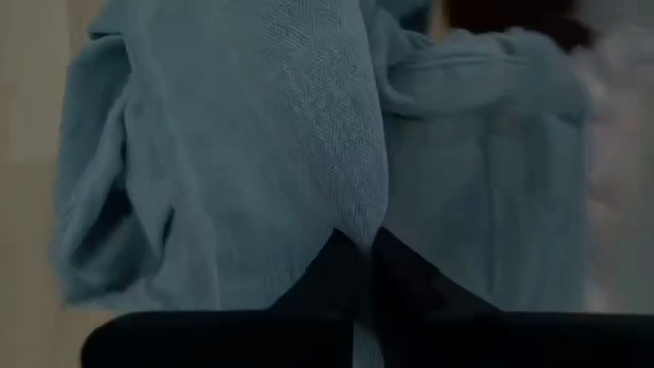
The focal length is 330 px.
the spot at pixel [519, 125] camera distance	16.6 centimetres
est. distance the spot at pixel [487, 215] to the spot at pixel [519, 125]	4.8 centimetres
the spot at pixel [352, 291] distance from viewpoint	6.7 centimetres
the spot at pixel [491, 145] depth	16.6 centimetres
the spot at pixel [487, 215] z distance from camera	16.4 centimetres
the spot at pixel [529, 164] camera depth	16.5 centimetres
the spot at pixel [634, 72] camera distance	18.0 centimetres
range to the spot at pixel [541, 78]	16.4 centimetres
